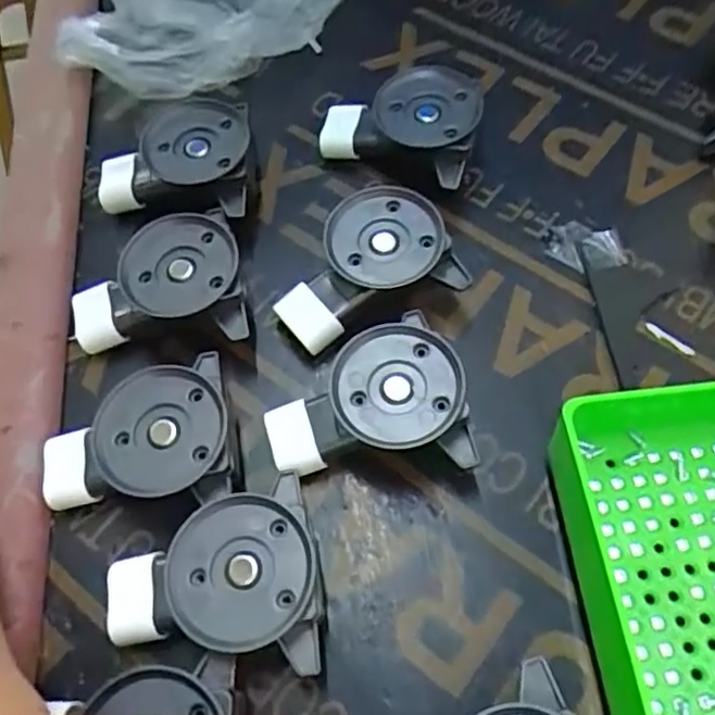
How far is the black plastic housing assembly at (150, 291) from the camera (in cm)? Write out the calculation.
Endpoints: (71, 300), (245, 300)
Actual size ≈ 6.5 cm
Size in the image = 245 − 71 = 174 px
Focal length ≈ 670 px
Depth = focal length × actual size / size in the image = 670 × 6.5 / 174 = 25.0 cm
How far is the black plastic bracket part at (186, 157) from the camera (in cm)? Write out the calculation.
Endpoints: (101, 163), (256, 163)
Actual size ≈ 6.4 cm
Size in the image = 256 − 101 = 155 px
Depth = focal length × actual size / size in the image = 670 × 6.4 / 155 = 27.7 cm
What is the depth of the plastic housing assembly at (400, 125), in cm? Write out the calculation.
Endpoints: (328, 109), (473, 145)
Actual size ≈ 6.3 cm
Size in the image = √((473 − 328)² + (145 − 109)²) = 149 px
Depth = focal length × actual size / size in the image = 670 × 6.3 / 149 = 28.3 cm
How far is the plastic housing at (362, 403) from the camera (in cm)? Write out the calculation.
Endpoints: (264, 415), (469, 415)
Actual size ≈ 6.9 cm
Size in the image = 469 − 264 = 205 px
Depth = focal length × actual size / size in the image = 670 × 6.9 / 205 = 22.6 cm
